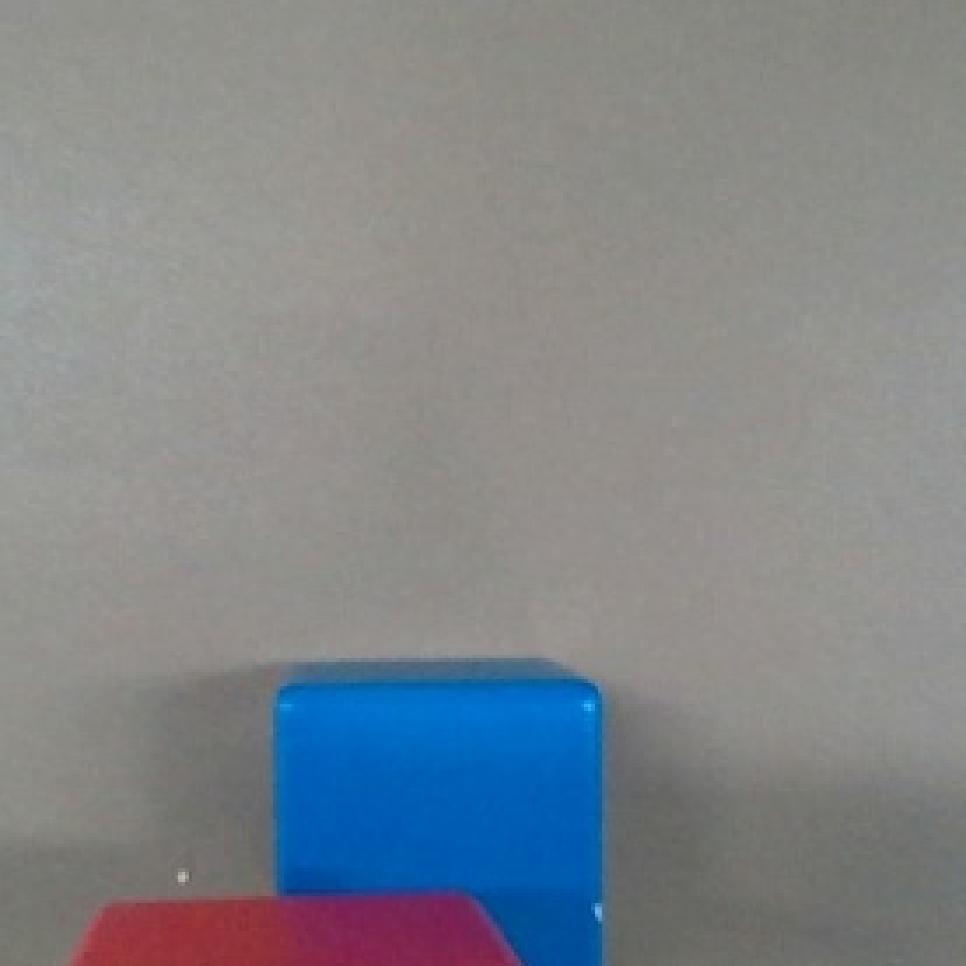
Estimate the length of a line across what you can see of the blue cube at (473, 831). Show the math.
Real size ≈ 5.1 cm
Endpoints: (274, 831), (603, 831)
Size in the image = 603 - 274 = 329 px
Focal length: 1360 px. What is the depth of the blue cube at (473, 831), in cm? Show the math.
Depth = focal length × real size / size in the image = 1360 × 5.1 / 329 = 21.1 cm
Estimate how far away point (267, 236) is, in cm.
24.7
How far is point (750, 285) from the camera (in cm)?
25.1
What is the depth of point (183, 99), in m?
0.25
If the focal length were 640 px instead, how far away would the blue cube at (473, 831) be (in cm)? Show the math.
Depth = focal length × real size / size in the image = 640 × 5.1 / 329 = 9.9 cm
